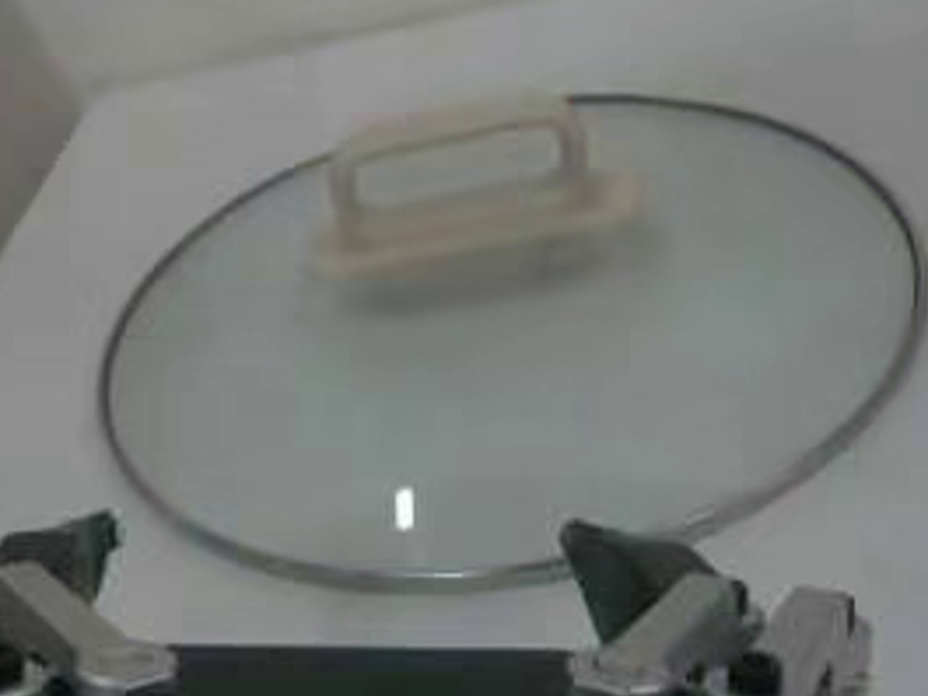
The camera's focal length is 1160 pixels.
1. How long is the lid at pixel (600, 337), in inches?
10.5
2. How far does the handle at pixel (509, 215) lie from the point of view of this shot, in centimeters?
37.8
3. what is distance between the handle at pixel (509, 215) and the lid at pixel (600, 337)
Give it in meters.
0.049
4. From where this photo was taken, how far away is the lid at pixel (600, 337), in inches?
14.4
